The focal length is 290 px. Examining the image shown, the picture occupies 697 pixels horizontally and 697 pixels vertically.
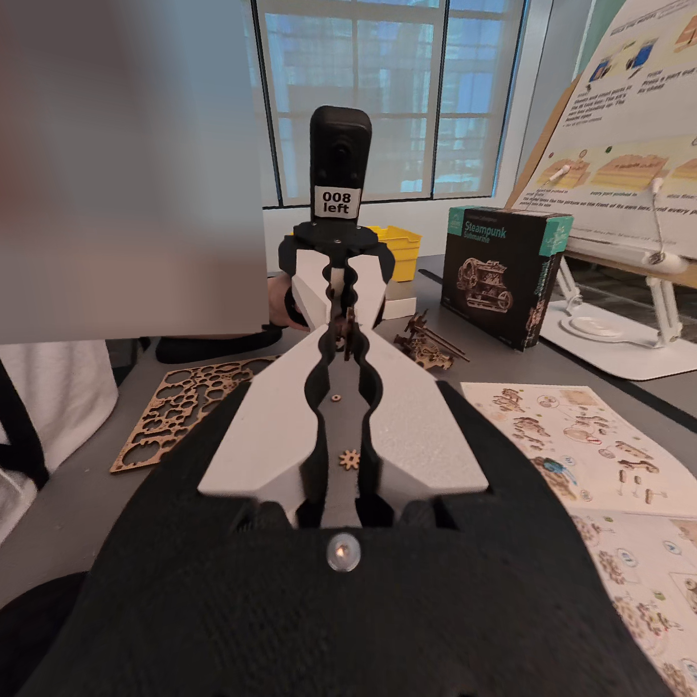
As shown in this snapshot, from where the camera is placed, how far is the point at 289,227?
9.224 ft

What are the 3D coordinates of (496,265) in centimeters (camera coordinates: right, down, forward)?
(20.7, -11.7, 40.9)

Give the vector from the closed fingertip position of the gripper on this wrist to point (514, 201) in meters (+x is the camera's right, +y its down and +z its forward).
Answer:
(0.270, -0.223, 0.318)

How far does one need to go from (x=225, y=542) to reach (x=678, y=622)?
0.827 feet

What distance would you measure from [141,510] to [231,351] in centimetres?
39.7

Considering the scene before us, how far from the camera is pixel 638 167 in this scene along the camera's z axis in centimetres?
32.0

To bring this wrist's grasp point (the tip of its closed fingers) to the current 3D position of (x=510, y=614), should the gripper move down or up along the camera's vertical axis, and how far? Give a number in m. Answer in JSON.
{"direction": "down", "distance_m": 0.053}

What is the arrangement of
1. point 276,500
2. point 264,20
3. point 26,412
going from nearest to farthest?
point 276,500 → point 26,412 → point 264,20

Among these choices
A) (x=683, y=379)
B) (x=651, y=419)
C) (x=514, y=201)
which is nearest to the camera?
(x=651, y=419)

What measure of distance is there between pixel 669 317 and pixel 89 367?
0.656m

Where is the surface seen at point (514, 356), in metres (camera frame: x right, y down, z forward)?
(0.225, 0.011, 0.396)

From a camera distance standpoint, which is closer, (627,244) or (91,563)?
(91,563)

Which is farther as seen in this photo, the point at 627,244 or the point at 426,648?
the point at 627,244

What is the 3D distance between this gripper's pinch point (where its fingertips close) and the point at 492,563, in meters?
0.118

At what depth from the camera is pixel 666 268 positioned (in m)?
0.276

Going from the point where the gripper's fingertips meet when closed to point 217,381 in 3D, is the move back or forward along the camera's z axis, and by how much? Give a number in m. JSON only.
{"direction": "forward", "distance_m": 0.219}

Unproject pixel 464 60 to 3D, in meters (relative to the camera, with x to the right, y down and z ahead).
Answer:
(1.037, -2.574, 2.613)

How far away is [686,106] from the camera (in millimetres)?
289

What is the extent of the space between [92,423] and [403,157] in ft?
10.852

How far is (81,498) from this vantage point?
0.240m

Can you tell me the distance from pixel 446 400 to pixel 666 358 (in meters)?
0.468

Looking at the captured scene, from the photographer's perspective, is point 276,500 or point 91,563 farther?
point 91,563

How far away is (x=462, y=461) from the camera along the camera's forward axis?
6.9 centimetres

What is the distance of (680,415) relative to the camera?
29.0 cm

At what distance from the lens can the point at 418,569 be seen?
0.157 ft

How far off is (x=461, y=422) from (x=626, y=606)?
195 millimetres

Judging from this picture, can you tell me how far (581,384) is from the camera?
33.8 cm
